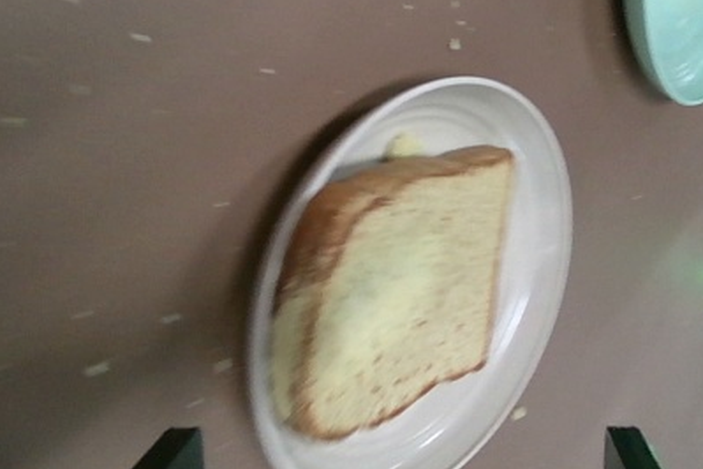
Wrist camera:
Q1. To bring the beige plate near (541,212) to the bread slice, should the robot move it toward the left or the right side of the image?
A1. Left

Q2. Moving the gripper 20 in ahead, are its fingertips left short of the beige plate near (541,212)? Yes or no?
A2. No

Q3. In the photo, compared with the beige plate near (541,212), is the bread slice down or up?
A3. Down

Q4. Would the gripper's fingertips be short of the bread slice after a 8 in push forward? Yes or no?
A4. No

